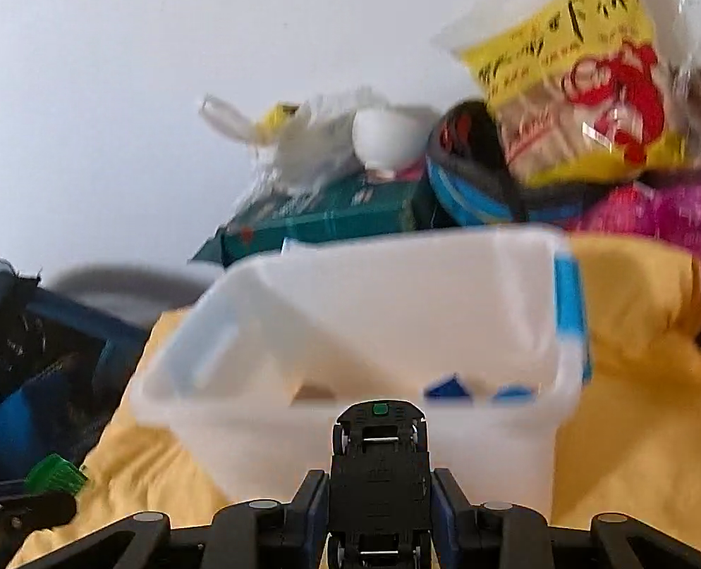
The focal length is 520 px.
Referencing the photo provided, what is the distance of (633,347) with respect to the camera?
35.8 cm

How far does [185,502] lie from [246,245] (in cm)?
36.6

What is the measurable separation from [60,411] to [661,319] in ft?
2.978

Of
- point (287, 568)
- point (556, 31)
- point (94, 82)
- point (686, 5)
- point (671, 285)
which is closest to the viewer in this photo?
point (287, 568)

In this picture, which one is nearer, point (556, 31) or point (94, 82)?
point (556, 31)

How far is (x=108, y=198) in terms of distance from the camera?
966mm

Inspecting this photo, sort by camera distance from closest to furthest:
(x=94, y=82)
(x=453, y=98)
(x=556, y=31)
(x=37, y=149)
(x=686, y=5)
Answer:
(x=686, y=5) → (x=556, y=31) → (x=453, y=98) → (x=94, y=82) → (x=37, y=149)

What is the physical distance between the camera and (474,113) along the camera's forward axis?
62.5cm

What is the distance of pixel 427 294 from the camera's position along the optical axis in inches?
16.03

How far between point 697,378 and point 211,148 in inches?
30.55

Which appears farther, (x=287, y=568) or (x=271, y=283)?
(x=271, y=283)

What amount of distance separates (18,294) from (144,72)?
1.359ft

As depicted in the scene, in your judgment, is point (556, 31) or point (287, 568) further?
point (556, 31)

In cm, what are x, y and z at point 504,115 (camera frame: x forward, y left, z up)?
(58.5, -17.8, 20.6)

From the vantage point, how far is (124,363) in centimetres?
92.3

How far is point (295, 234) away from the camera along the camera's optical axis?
2.135 ft

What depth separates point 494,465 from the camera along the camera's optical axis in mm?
256

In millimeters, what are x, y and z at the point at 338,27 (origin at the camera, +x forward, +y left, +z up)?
(678, 21, 365)

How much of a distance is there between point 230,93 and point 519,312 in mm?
604

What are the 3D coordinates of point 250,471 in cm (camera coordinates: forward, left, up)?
(33.0, 6.8, -12.3)

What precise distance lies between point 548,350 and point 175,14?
2.384 feet

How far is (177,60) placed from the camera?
0.770 meters

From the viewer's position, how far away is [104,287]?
1.124 m
